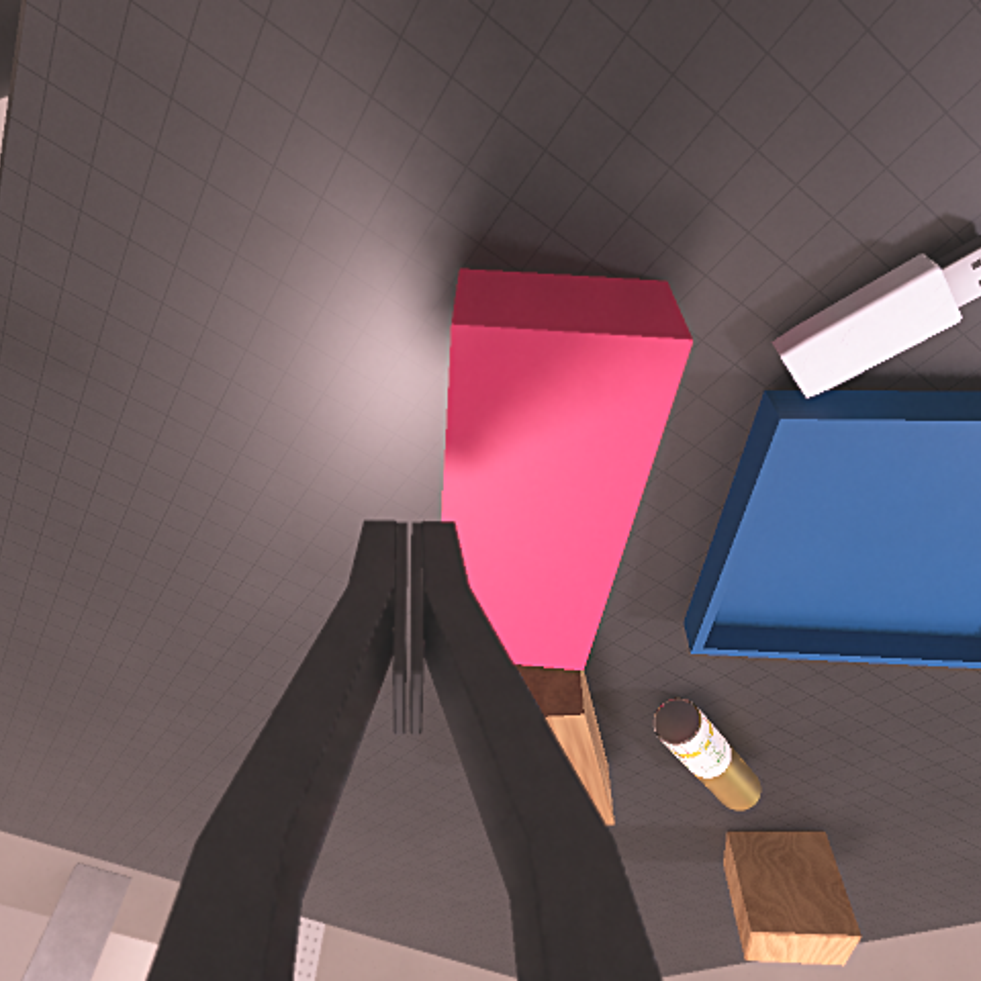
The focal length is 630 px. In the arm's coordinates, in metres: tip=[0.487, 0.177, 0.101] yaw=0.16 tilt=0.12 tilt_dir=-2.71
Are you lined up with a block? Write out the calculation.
Block: pixel (554, 444)
Where the gripper would land: (432, 413)
Gap right in the picture ≈ 0.033 m
Gap up in the picture ≈ 0.014 m (measured parallel to the ground, though from here the point appears below the landing spot)
Picture right, in the arm's axes = (cos(yaw), sin(yaw)) = (cos(0.16), sin(0.16)) = (0.987, 0.159)
Picture up, in the arm's axes = (-sin(yaw), cos(yaw)) = (-0.159, 0.987)
Move = gap right × picture right + gap up × picture up = 0.033 × (0.987, 0.159) + 0.014 × (-0.159, 0.987) = (0.030, 0.019) m
New position = tip + move = (0.487, 0.177) + (0.030, 0.019) = (0.517, 0.196) m
Distance to move = √(0.030² + 0.019²) = 0.036 m
Lined up (within 0.02 m)? 0.036 ≥ 0.02, so no
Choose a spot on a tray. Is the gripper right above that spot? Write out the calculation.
Tray: pixel (900, 532)
Where the gripper would land: (432, 413)
Gap right in the picture ≈ 0.148 m
Gap up in the picture ≈ -0.029 m
Picture right, in the arm's axes = (cos(yaw), sin(yaw)) = (cos(0.16), sin(0.16)) = (0.987, 0.159)
Picture up, in the arm's axes = (-sin(yaw), cos(yaw)) = (-0.159, 0.987)
Move = gap right × picture right + gap up × picture up = 0.148 × (0.987, 0.159) + (-0.029) × (-0.159, 0.987) = (0.151, -0.005) m
New position = tip + move = (0.487, 0.177) + (0.151, -0.005) = (0.638, 0.172) m
Distance to move = √(0.151² + (-0.005)²) = 0.151 m
Lined up (within 0.02 m)? 0.151 ≥ 0.02, so no
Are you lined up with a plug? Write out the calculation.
Plug: pixel (892, 313)
Where the gripper would land: (432, 413)
Gap right in the picture ≈ 0.107 m
Gap up in the picture ≈ 0.043 m
Picture right, in the arm's axes = (cos(yaw), sin(yaw)) = (cos(0.16), sin(0.16)) = (0.987, 0.159)
Picture up, in the arm's axes = (-sin(yaw), cos(yaw)) = (-0.159, 0.987)
Move = gap right × picture right + gap up × picture up = 0.107 × (0.987, 0.159) + 0.043 × (-0.159, 0.987) = (0.099, 0.059) m
New position = tip + move = (0.487, 0.177) + (0.099, 0.059) = (0.586, 0.236) m
Distance to move = √(0.099² + 0.059²) = 0.115 m
Lined up (within 0.02 m)? 0.115 ≥ 0.02, so no
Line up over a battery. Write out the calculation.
Battery: pixel (706, 753)
Where the gripper would land: (432, 413)
Gap right in the picture ≈ 0.122 m
Gap up in the picture ≈ -0.147 m
Picture right, in the arm's axes = (cos(yaw), sin(yaw)) = (cos(0.16), sin(0.16)) = (0.987, 0.159)
Picture up, in the arm's axes = (-sin(yaw), cos(yaw)) = (-0.159, 0.987)
Move = gap right × picture right + gap up × picture up = 0.122 × (0.987, 0.159) + (-0.147) × (-0.159, 0.987) = (0.144, -0.126) m
New position = tip + move = (0.487, 0.177) + (0.144, -0.126) = (0.631, 0.051) m
Distance to move = √(0.144² + (-0.126)²) = 0.191 m
Lined up before the move (within 0.02 m)? 0.191 ≥ 0.02, so no
